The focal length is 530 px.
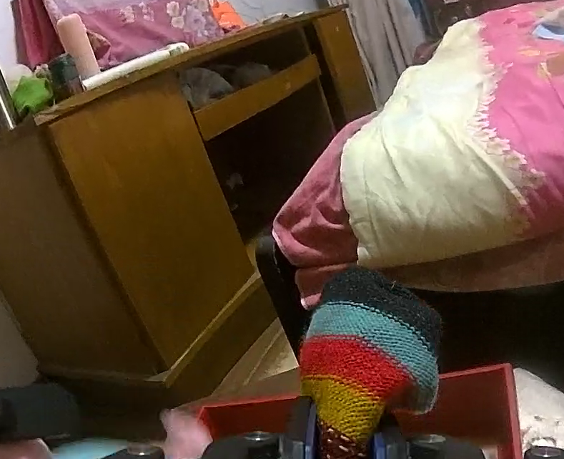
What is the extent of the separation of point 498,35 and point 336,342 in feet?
3.842

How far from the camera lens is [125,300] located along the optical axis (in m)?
0.890

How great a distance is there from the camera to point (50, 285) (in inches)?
38.31

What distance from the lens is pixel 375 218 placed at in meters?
0.539

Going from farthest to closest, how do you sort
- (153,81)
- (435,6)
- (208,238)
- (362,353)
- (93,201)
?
(435,6)
(208,238)
(153,81)
(93,201)
(362,353)

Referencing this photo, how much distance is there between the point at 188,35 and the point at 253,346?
99.9 cm

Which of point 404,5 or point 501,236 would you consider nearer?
point 501,236

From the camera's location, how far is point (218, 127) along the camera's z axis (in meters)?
1.136

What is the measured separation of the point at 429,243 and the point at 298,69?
1.026 m

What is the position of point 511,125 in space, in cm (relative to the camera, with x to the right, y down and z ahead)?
(22.6, -10.8, 49.2)

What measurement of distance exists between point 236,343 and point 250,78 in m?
0.644

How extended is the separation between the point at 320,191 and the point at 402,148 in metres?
0.111

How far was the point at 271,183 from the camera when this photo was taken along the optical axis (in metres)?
1.696

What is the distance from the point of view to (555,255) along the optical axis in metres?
0.470

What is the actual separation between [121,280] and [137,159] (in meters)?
0.219

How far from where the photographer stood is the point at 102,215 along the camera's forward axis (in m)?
0.858

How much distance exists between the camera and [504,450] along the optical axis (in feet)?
1.207

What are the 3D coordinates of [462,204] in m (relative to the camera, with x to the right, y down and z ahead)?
(0.170, -0.026, 0.483)

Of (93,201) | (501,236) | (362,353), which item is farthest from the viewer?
(93,201)

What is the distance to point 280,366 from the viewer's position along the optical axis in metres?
1.080

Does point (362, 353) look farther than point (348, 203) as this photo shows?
No

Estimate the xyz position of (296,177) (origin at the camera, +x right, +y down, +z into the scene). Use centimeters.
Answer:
(4.5, -16.9, 172.7)

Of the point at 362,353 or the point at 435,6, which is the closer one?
the point at 362,353
